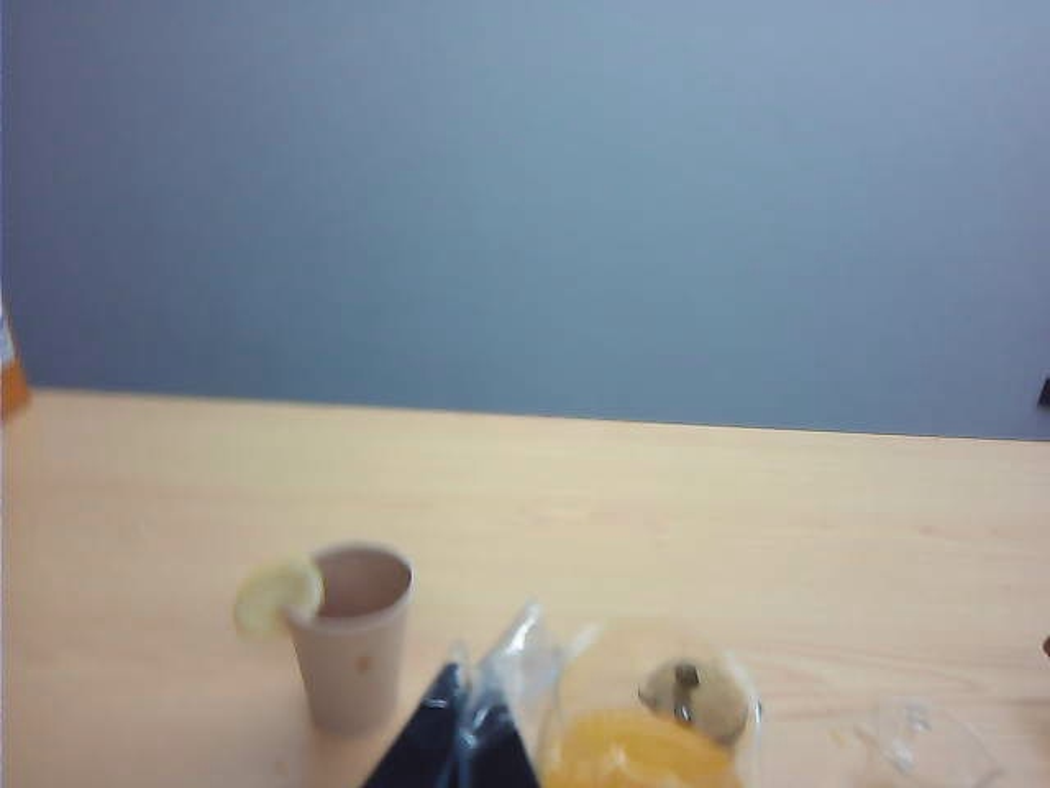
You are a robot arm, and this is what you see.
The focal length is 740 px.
Is the beige paper cup narrow enough to fit between fingers with a 2.8 cm opening?
(A) Yes
(B) No
(B)
Which side of the image would the goblet move toward on its way to the beige paper cup, the left or the right?
(A) left
(B) right
(A)
Looking at the beige paper cup, would the goblet have to come closer to the camera or go farther from it to end up there?
(A) closer
(B) farther
(B)
